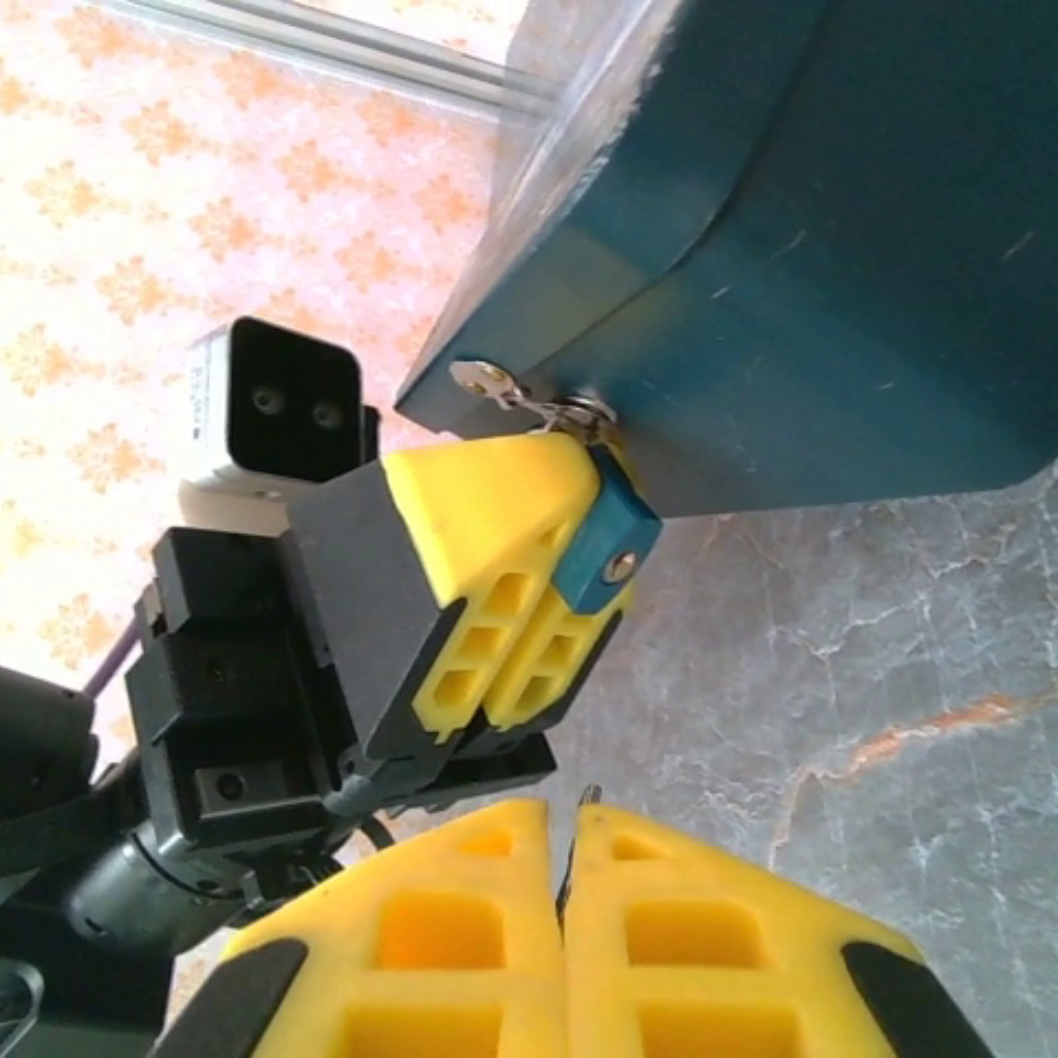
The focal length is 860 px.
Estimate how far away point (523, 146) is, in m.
0.660
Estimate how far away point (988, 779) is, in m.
0.173
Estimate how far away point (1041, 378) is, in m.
0.125
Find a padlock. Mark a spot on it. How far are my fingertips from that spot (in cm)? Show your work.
Where the fingertips would meet: pixel (576, 846), depth: about 9.3 cm
Padlock: pixel (611, 536), depth: about 16.3 cm
Ahead = object depth - fingertip depth = 16.3 - 9.3 = 7.0 cm
Right of the fingertips: about 0.7 cm
Down from the fingertips: about -3.2 cm
Total distance = sqrt(ahead^2 + right^2 + down^2) = sqrt(7.0^2 + 0.7^2 + (-3.2)^2) = 7.7 cm
